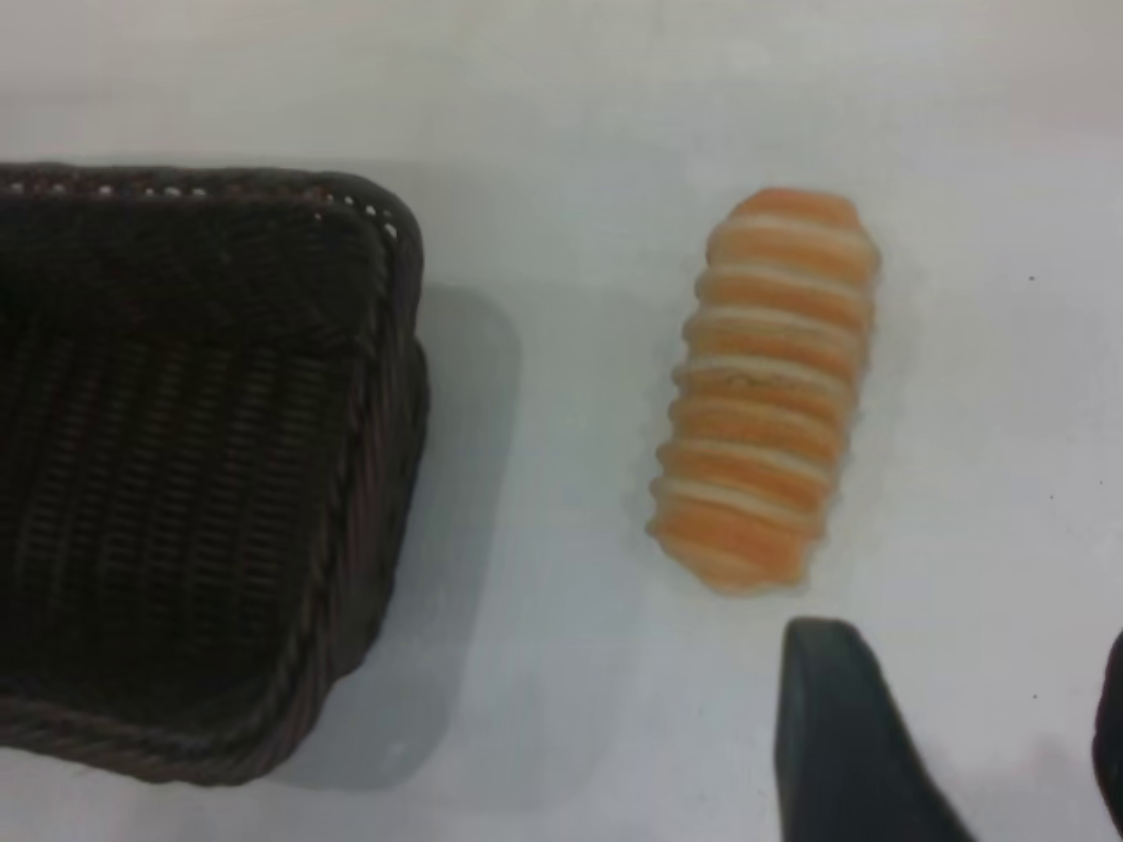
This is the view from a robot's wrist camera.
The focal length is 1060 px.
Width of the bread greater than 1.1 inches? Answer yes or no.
Yes
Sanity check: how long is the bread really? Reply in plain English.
In real life, the bread is about 6 inches long.
